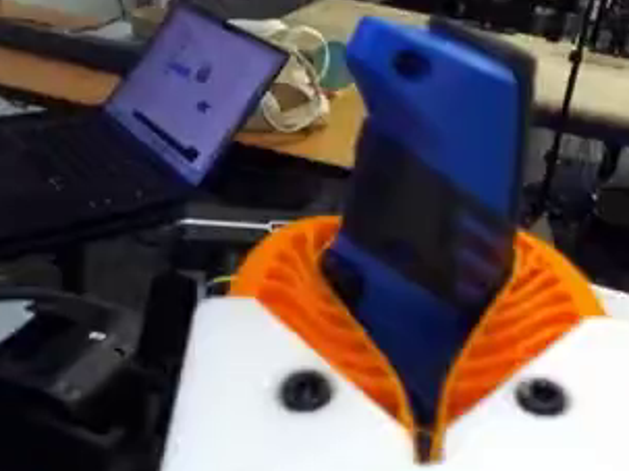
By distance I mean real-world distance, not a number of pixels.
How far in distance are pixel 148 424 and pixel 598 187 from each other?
2.170m

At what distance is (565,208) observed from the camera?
237.4cm

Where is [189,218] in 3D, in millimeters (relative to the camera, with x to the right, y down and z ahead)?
(-43, -6, 276)

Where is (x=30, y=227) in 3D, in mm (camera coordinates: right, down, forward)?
(-296, -10, 844)

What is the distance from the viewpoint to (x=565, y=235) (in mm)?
2206

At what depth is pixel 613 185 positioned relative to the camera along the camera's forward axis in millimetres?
2306

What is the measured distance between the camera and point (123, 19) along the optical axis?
1960 millimetres

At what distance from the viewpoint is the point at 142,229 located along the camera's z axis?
88.4 centimetres

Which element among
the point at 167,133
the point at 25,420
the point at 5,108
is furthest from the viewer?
the point at 5,108

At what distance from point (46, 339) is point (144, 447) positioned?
69mm

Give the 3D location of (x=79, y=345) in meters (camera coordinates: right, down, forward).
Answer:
(-0.109, 0.051, 0.378)

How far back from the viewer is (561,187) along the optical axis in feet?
8.334

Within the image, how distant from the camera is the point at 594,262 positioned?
2.092 m

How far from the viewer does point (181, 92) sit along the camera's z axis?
102.9 cm

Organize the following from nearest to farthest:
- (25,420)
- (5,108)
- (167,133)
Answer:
(25,420) → (167,133) → (5,108)

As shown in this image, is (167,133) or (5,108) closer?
(167,133)

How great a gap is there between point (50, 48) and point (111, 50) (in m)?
0.134

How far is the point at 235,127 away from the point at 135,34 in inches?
42.23

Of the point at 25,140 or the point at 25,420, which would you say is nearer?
the point at 25,420

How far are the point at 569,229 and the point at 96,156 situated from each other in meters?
1.630

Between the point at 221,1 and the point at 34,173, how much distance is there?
1.883 meters

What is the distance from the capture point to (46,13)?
2082 millimetres
